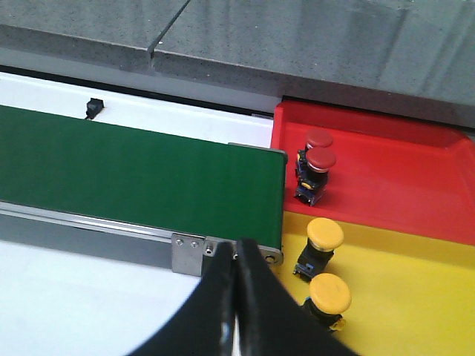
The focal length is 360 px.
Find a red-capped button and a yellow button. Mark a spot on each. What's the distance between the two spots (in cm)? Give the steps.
Red-capped button: pixel (319, 137), depth ≈ 49.3 cm
Yellow button: pixel (330, 294), depth ≈ 32.6 cm
Offset in the image plane ≈ 15.7 cm
Depth offset = 49.3 - 32.6 = 16.7 cm
Straight-line distance = √(offset in the image plane² + depth offset²) = √(15.7² + 16.7²) = 22.9 cm
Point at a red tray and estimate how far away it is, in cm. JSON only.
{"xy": [403, 173], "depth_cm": 57.2}
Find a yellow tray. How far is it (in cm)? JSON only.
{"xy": [411, 282], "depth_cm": 43.1}
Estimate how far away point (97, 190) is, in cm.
39.3
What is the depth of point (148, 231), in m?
0.370
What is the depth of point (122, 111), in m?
0.622
